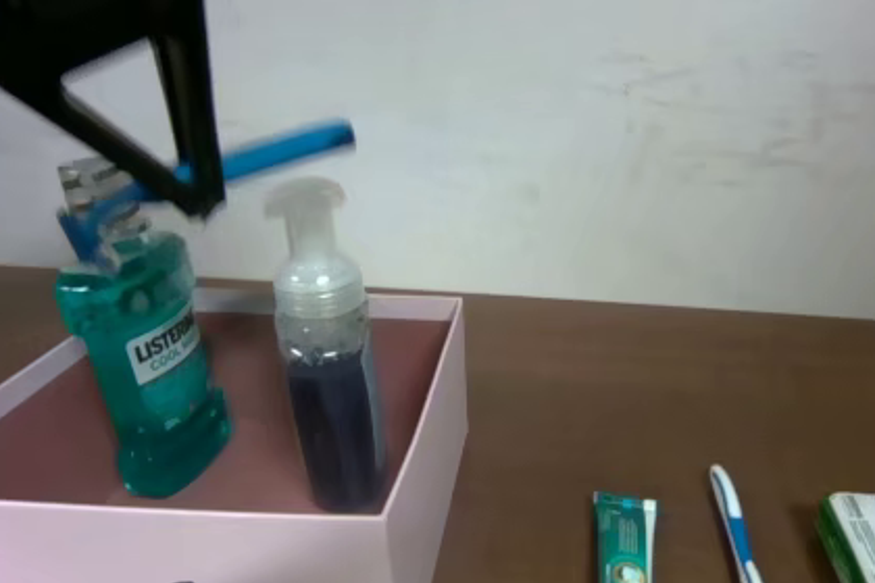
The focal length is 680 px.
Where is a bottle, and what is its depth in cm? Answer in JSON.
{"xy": [126, 292], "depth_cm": 31.9}
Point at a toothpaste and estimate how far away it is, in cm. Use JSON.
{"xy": [626, 513], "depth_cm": 35.3}
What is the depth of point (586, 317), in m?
0.599
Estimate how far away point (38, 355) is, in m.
0.525
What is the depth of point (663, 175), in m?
0.569
